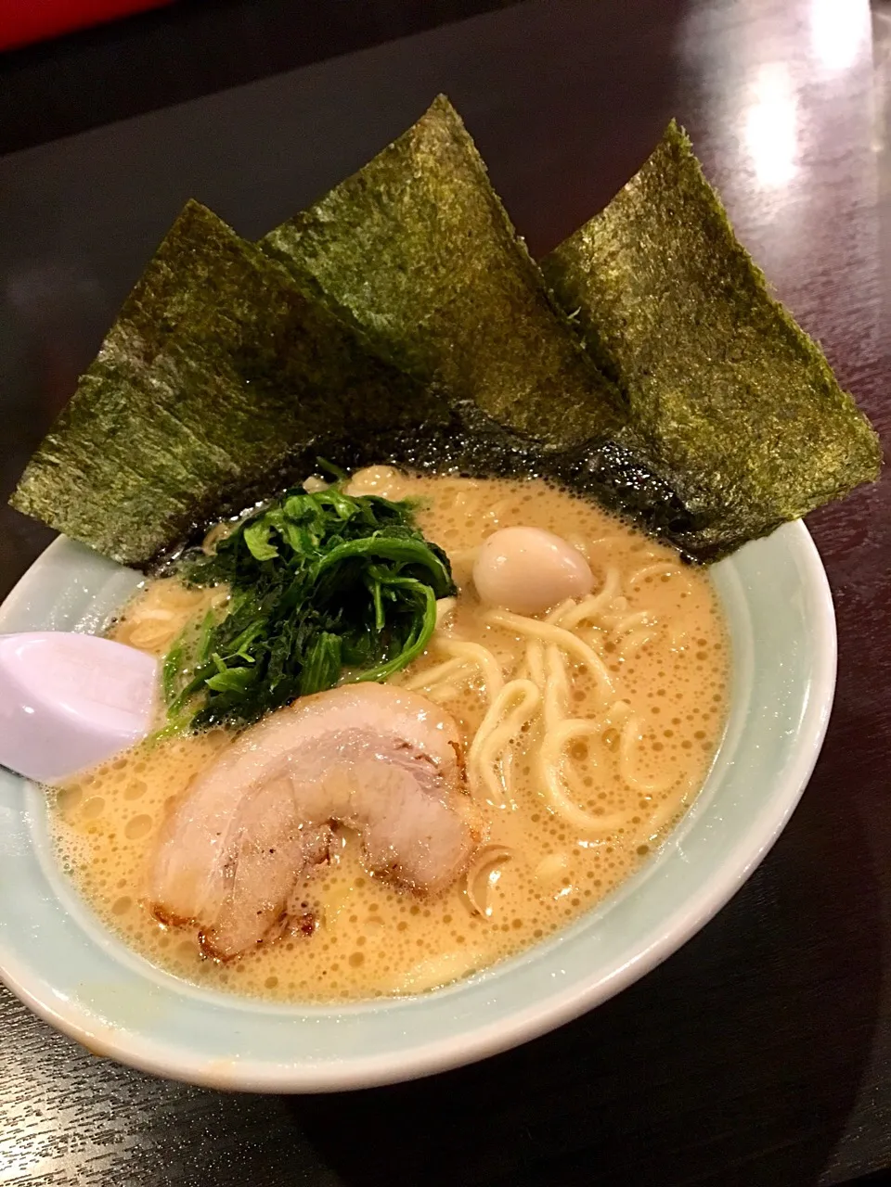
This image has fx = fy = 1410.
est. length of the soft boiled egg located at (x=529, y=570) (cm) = 3.0
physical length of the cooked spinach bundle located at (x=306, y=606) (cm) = 7.6
